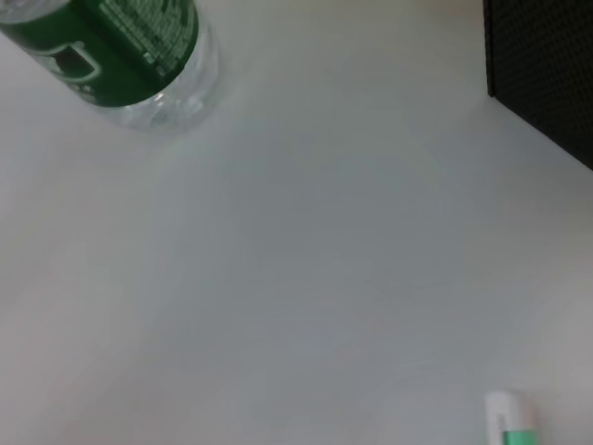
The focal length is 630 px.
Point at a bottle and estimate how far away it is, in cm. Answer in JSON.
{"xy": [139, 59], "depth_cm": 22.3}
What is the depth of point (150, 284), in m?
0.25
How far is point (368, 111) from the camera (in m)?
0.25
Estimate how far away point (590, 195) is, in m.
0.22
